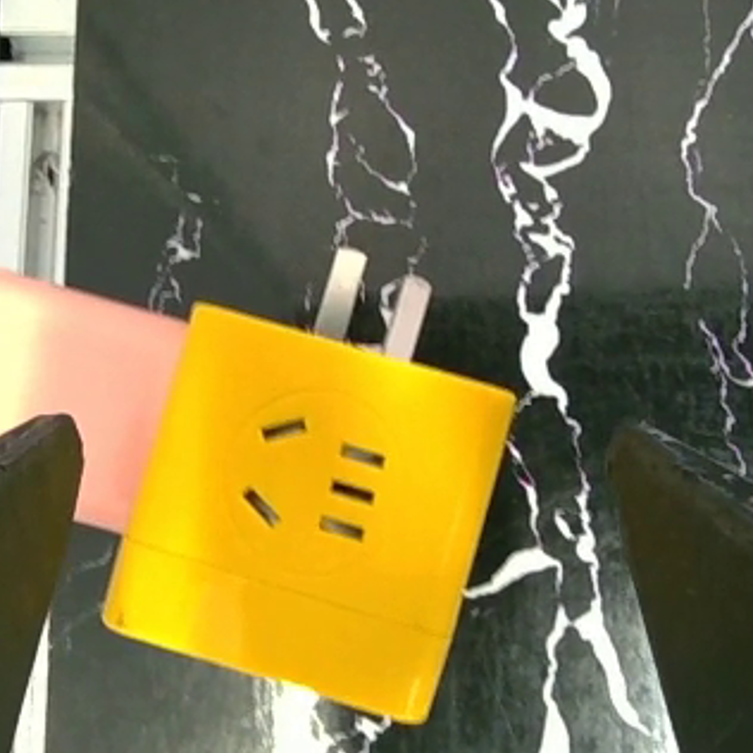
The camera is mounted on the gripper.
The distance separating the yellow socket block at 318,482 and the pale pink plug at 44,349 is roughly 5.8 centimetres.
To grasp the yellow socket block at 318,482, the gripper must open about 5.8 centimetres.
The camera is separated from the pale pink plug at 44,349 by 17.4 centimetres.
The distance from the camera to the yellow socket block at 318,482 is 15.9 centimetres.
